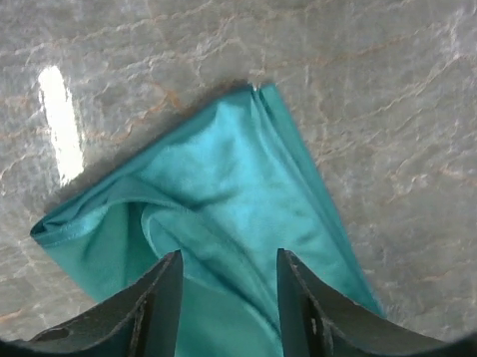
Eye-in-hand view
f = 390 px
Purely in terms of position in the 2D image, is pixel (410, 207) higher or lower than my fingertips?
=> higher
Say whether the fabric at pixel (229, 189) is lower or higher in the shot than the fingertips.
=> higher
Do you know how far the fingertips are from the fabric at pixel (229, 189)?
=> 3.6 inches
